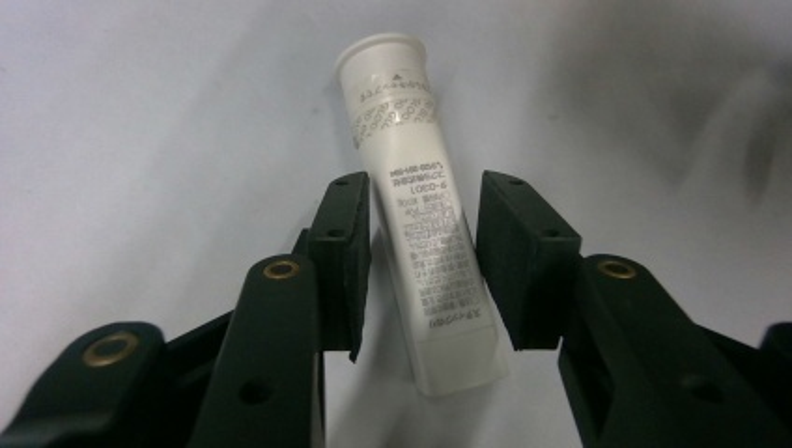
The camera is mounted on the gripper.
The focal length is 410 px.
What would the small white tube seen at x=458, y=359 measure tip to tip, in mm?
86 mm
